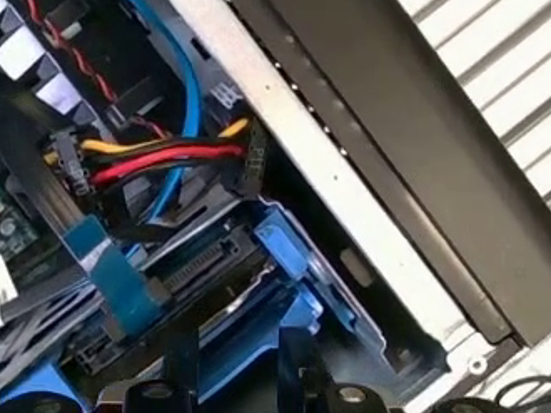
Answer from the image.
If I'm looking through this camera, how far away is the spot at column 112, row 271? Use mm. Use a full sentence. Relative to the camera, the spot at column 112, row 271 sits at a depth of 128 mm.
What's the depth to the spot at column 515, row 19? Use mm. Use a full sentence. Relative to the camera, the spot at column 515, row 19 sits at a depth of 354 mm.
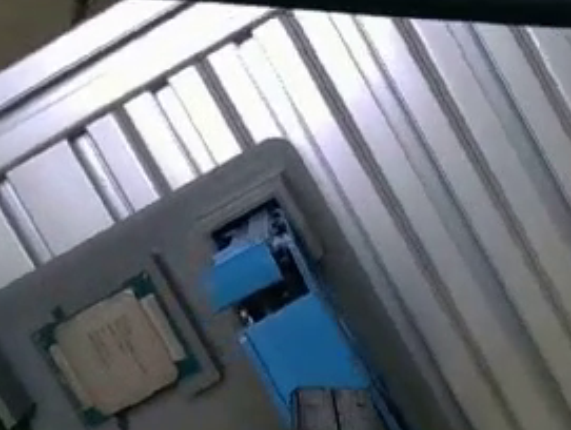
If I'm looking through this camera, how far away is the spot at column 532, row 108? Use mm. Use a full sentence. Relative to the camera, the spot at column 532, row 108 sits at a depth of 343 mm.
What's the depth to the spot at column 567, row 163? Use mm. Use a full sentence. Relative to the camera, the spot at column 567, row 163 sits at a depth of 345 mm.
